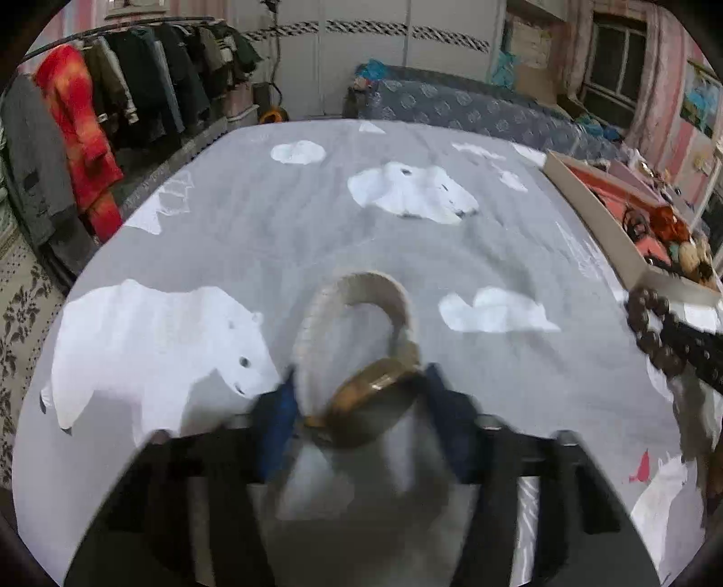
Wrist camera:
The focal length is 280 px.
Depth estimate for point (150,230), please. Tell me briefly.
Roughly 18.1 cm from the viewpoint.
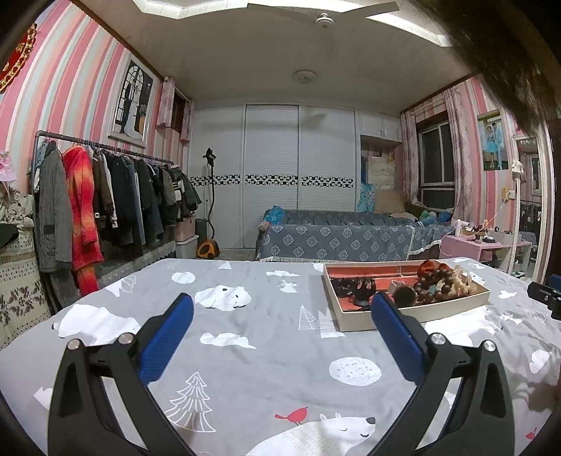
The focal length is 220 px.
Depth estimate for point (168,158), please. Tell me briefly.
Roughly 285.9 cm from the viewpoint.
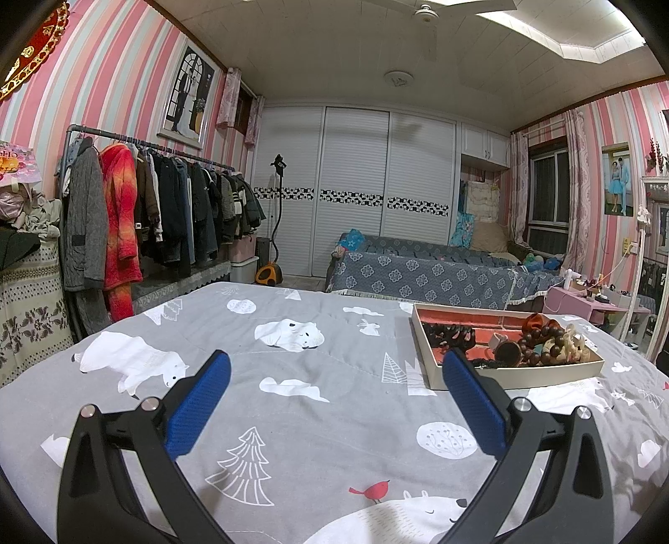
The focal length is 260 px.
Depth estimate for point (441,273), please. Tell me briefly.
Roughly 157.3 cm from the viewpoint.
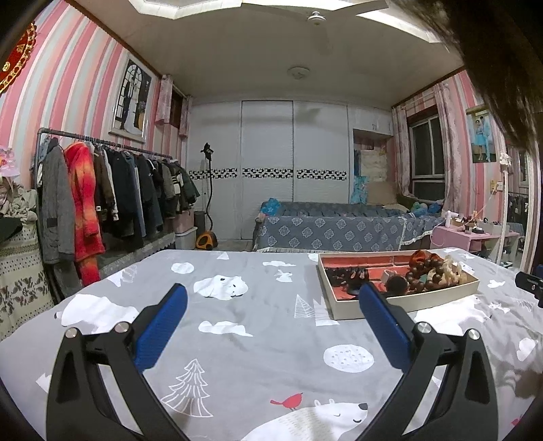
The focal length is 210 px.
Depth estimate for point (201,163), please. Tell me briefly.
Roughly 352.3 cm from the viewpoint.
